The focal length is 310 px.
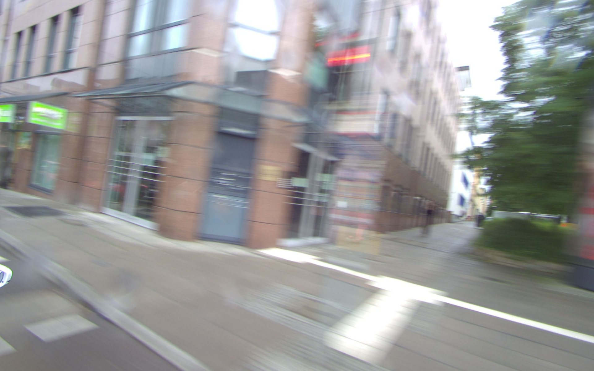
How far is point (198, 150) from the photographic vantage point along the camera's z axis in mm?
6347

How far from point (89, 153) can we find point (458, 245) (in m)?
14.8

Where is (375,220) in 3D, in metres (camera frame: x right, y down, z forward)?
(3.22, 1.08, 12.77)

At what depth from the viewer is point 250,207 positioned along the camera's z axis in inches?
267

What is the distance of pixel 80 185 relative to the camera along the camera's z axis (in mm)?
9173

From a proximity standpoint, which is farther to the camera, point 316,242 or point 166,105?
point 316,242

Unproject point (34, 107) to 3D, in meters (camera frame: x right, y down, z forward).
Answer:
(-7.59, -2.40, 8.77)

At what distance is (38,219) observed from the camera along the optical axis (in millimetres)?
6706

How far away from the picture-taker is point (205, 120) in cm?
637

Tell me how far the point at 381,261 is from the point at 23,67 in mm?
15004

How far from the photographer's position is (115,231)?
21.3 ft

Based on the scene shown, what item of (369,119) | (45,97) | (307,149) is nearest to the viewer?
(369,119)

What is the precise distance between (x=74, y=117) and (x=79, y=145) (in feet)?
3.02

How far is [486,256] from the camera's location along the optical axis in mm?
10083

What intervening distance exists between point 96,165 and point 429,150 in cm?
1896

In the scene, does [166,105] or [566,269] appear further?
[566,269]

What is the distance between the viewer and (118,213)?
25.2ft

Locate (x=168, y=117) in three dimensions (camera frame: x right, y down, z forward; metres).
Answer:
(-2.92, -1.64, 6.84)

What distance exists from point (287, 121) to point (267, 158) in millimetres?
902

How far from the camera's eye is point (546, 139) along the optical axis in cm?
920

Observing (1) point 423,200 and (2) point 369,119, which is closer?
(2) point 369,119

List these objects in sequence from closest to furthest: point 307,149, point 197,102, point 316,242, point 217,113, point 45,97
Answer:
point 197,102 < point 217,113 < point 307,149 < point 316,242 < point 45,97

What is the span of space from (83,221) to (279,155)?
4.73m
